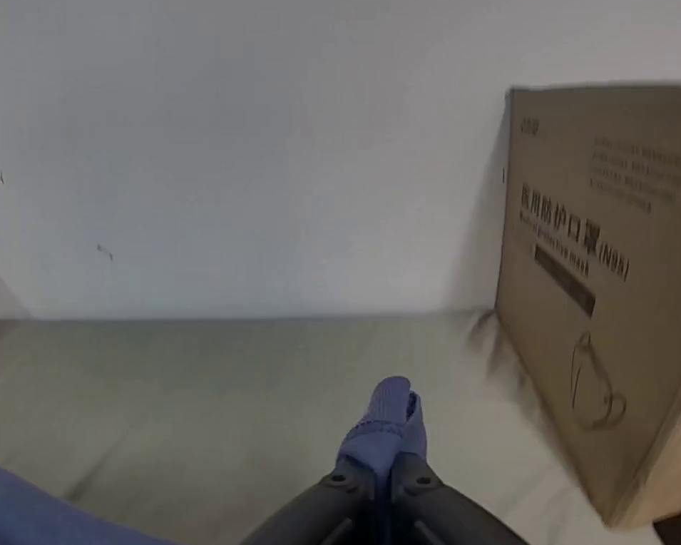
Which one is less deep in the scene, the point at [556, 140] or the point at [456, 482]?
[A] the point at [556, 140] [B] the point at [456, 482]
B

I need to know if the point at [160, 396] is closer than 280 millimetres to the camera.
[A] No [B] Yes
A

please estimate depth for the point at [207, 417]
[A] 593 millimetres [B] 275 millimetres
A

How much more distant from the viewpoint is the point at [484, 324] than the point at [241, 520]?
[A] 98 millimetres [B] 403 millimetres [C] 198 millimetres
B

what depth is the point at [453, 377] at
[A] 427 millimetres [B] 662 millimetres
B

